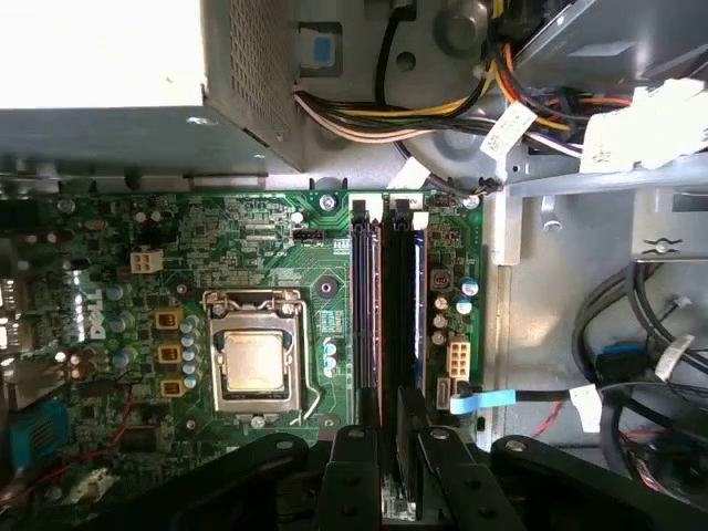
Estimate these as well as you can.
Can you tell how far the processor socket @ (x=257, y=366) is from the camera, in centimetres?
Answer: 23 centimetres
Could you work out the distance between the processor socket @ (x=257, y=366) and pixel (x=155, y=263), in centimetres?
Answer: 7 centimetres
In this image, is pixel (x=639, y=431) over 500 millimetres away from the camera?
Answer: no
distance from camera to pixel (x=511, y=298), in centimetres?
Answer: 24 centimetres
